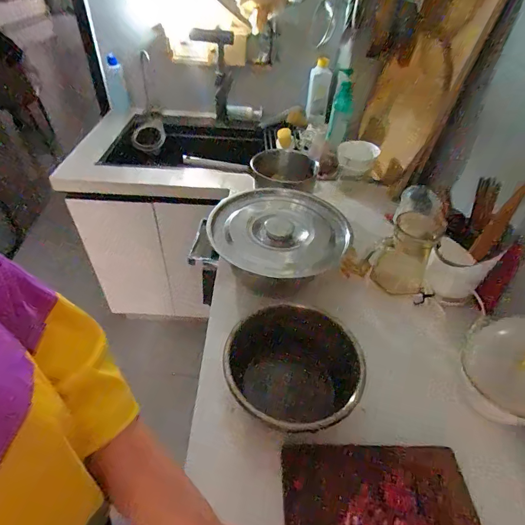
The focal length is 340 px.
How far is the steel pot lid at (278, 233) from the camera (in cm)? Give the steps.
Edge pixels: (206, 233), (353, 233)
Physical span ≈ 31.6 cm
Apparent span = 353 − 206 = 147 px
Distance from the camera = focal length × physical span / apparent span = 340 × 31.6 / 147 = 73.1 cm
